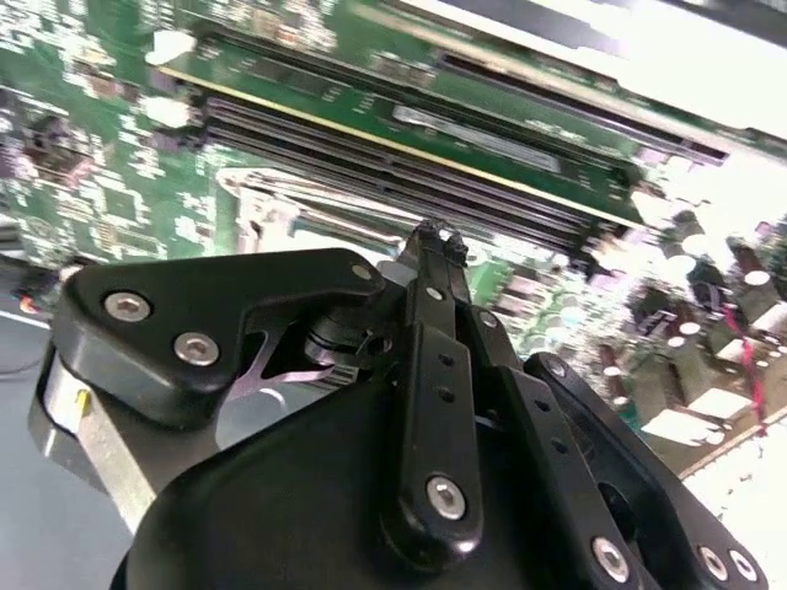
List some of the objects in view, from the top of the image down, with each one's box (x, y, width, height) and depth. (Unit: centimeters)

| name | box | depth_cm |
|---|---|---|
| black memory slot | [194, 21, 447, 163] | 14.0 |
| green circuit board | [160, 43, 481, 182] | 13.8 |
| black memory slot | [439, 53, 289, 113] | 13.6 |
| black memory slot | [208, 97, 381, 137] | 16.5 |
| black memory slot | [208, 122, 372, 135] | 16.8 |
| red wire | [723, 306, 44, 130] | 16.8 |

